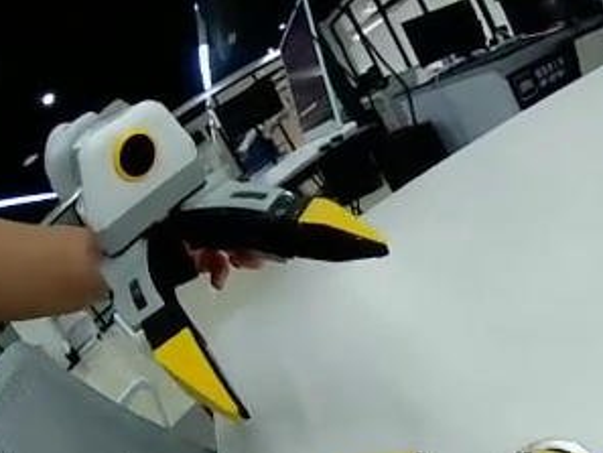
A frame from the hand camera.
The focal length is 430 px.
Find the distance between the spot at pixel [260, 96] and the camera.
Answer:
344.7 cm
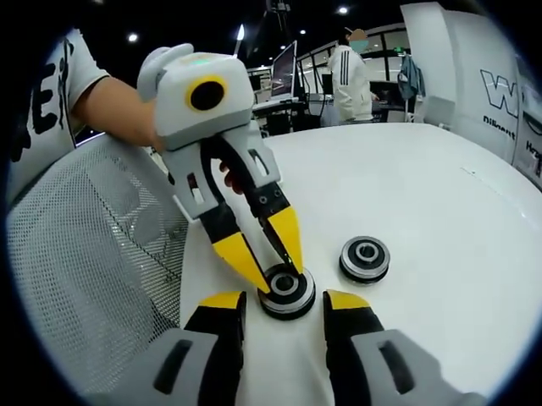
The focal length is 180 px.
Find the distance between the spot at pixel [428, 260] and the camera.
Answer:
12.3 cm
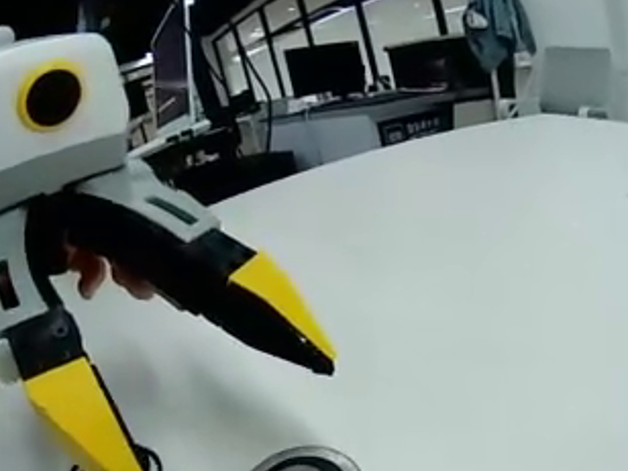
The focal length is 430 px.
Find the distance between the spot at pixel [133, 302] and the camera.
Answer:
34.6 cm
